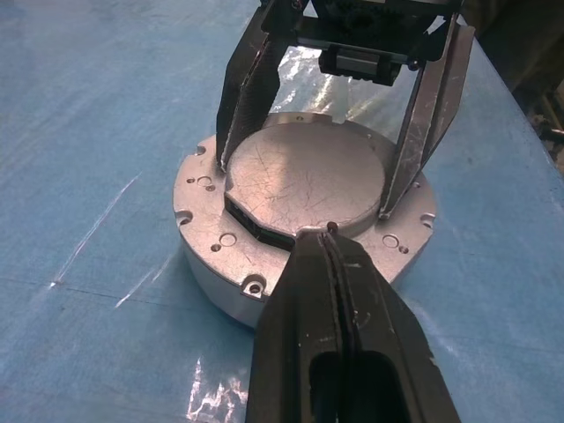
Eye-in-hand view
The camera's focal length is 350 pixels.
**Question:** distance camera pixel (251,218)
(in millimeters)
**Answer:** The depth is 110 mm.

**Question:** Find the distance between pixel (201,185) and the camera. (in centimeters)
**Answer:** Roughly 12.6 cm from the viewpoint.

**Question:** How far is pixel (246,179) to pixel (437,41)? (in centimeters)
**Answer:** Estimated: 9.1 cm.

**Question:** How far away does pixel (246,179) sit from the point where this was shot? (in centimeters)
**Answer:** It's 11.9 cm away.

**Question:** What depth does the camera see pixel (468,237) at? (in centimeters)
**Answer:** Looks like 16.4 cm.

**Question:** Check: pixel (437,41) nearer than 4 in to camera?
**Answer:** No.

